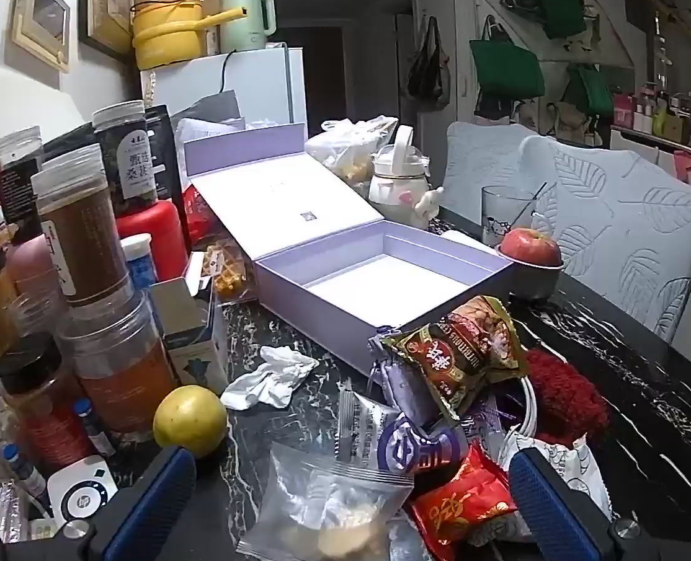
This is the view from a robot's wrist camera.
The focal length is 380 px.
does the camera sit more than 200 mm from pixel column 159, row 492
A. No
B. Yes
A
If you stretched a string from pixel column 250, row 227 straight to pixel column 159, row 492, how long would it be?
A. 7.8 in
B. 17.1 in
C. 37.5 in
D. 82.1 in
B
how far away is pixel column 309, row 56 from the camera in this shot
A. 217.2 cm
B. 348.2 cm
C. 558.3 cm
B
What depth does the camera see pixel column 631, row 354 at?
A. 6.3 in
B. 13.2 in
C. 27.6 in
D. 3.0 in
B
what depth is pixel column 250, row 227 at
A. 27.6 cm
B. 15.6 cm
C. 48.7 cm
C
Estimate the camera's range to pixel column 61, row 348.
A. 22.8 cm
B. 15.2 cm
A
